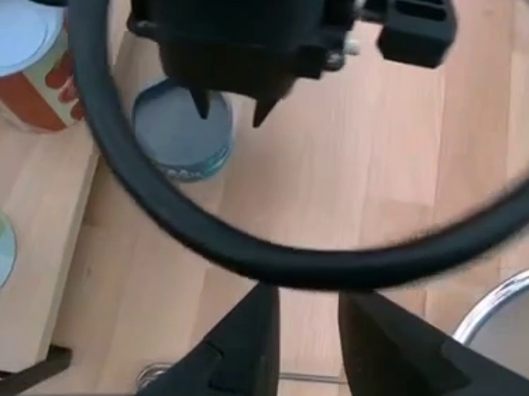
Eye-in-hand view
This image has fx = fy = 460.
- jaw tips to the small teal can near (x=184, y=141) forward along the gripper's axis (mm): 186
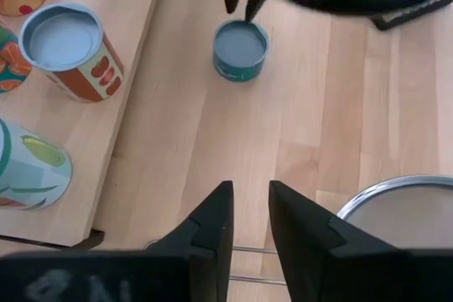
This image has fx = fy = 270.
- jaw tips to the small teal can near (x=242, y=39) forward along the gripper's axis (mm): 239
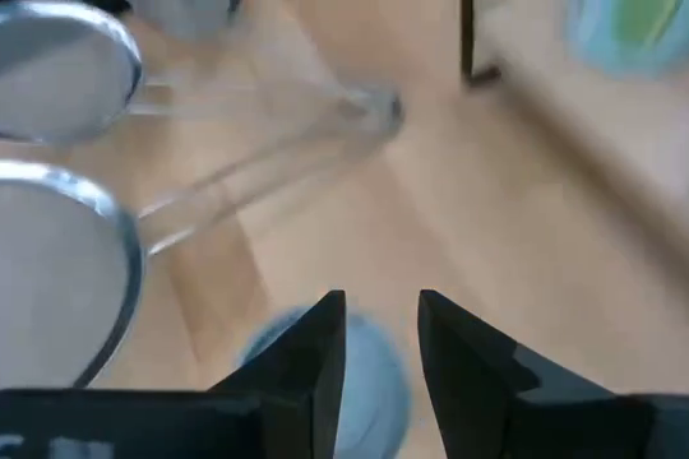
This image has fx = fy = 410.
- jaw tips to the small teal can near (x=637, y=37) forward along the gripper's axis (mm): 92
